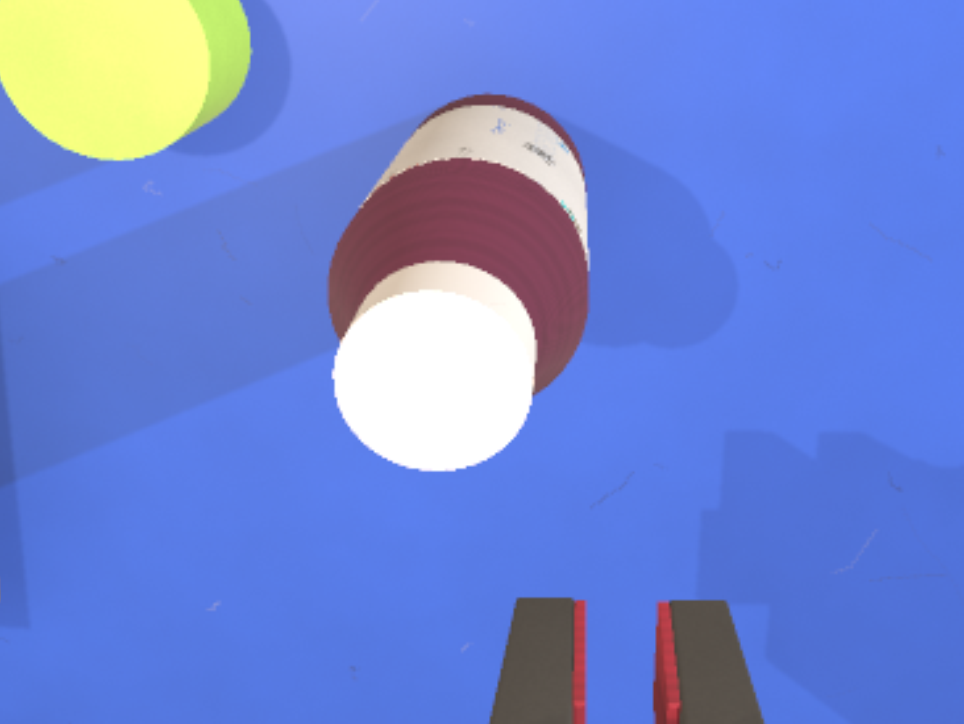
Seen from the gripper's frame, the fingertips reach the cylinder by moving 0.106 meters left, 0.085 meters up and 0.086 meters forward.
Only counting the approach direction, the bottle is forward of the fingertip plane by 0.009 meters.
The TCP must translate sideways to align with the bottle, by 0.024 meters left.
